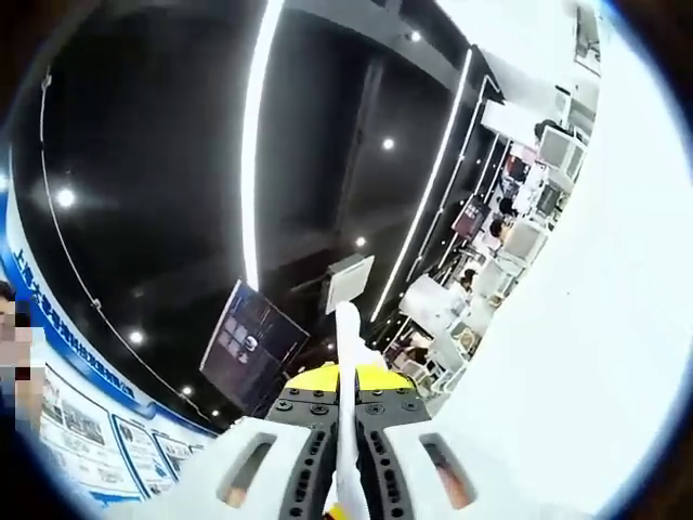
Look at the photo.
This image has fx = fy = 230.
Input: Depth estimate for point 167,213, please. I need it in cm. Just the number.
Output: 163.8
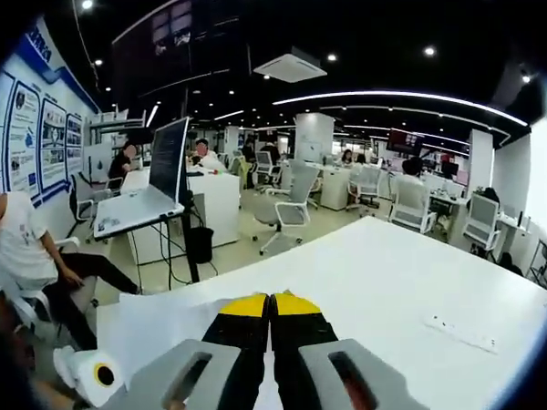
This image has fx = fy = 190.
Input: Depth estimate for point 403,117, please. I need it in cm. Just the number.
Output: 398.6
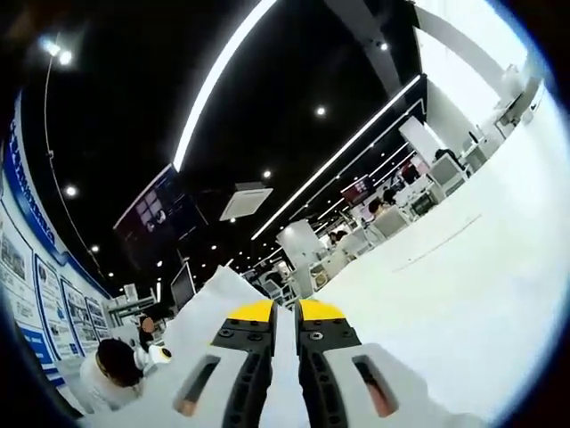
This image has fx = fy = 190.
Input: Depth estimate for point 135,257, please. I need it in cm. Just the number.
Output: 78.5
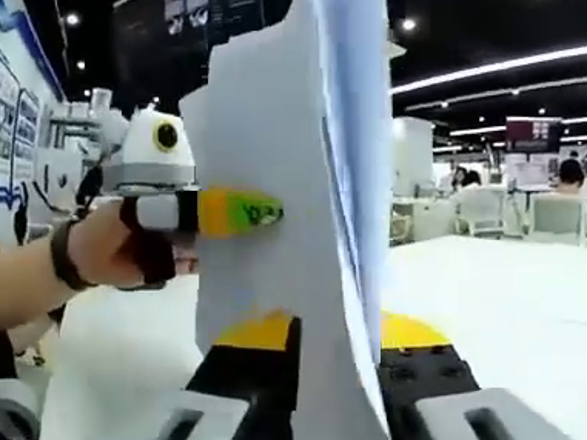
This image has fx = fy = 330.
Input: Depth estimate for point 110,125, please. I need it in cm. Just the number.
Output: 24.4
